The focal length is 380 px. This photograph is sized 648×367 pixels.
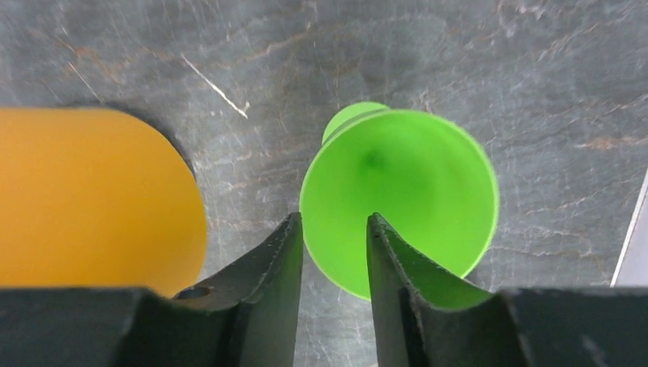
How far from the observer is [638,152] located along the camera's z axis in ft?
1.024

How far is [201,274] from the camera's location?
349 mm

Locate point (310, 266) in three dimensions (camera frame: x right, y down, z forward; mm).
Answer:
(-12, 75, 347)

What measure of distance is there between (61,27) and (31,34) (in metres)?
0.024

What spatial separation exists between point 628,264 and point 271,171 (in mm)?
337

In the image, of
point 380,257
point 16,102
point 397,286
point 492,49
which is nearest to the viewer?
point 397,286

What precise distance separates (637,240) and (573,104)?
0.477ft

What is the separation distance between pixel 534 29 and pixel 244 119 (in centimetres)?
24.0

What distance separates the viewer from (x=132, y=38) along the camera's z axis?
298 millimetres

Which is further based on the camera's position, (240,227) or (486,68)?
(240,227)

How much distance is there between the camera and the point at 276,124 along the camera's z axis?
313 millimetres

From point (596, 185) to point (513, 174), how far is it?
75mm

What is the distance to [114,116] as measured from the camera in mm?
302

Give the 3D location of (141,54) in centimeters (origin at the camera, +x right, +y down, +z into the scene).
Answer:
(-14.3, -10.1, 30.1)

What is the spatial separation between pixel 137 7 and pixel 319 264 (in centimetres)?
25.5

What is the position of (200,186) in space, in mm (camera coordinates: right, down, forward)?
(-105, 2, 328)

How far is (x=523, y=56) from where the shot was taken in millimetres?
294

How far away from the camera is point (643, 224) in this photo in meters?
0.330

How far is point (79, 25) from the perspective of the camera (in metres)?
0.296

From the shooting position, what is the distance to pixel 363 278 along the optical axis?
174mm

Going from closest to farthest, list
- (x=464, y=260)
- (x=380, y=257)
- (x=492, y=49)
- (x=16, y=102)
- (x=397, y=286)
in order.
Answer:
1. (x=397, y=286)
2. (x=380, y=257)
3. (x=464, y=260)
4. (x=492, y=49)
5. (x=16, y=102)

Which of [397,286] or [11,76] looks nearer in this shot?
[397,286]

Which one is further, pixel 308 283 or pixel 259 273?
pixel 308 283
